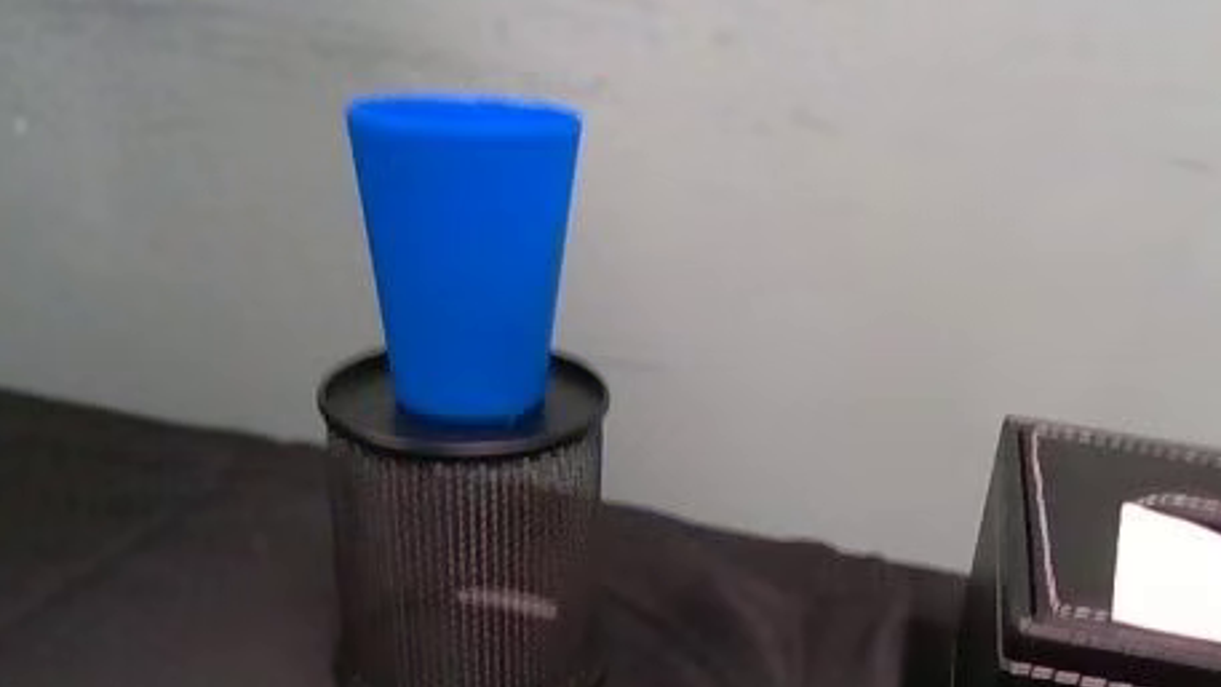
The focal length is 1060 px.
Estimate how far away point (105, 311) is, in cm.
84.1
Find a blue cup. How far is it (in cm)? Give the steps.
Pixel: (466, 183)
Endpoints: (372, 260), (559, 260)
Span in pixels = 559 - 372 = 187 px
Physical span ~ 5.0 cm
Depth = focal length * physical span / span in pixels = 1060 * 5.0 / 187 = 28.3 cm
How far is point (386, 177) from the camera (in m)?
0.264
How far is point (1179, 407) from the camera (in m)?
0.679
